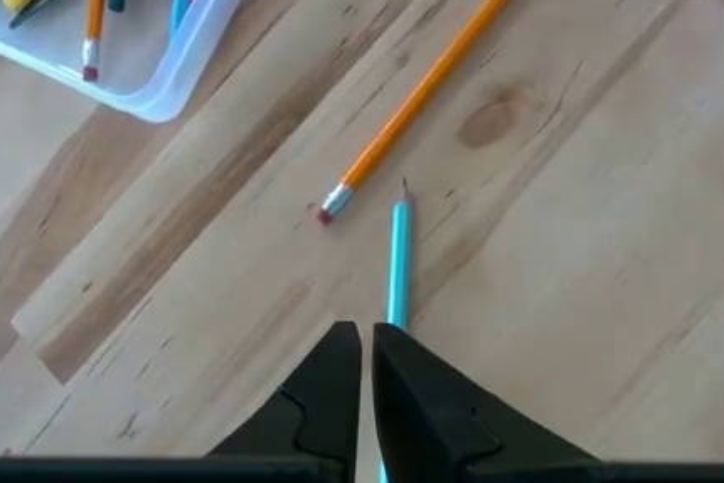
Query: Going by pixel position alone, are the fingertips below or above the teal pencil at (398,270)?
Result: below
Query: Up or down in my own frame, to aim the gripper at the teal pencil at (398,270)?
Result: down
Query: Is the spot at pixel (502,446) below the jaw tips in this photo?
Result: yes
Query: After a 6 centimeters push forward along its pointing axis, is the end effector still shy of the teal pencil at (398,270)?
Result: yes
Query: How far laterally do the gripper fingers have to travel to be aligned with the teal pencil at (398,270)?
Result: 0.022 meters right
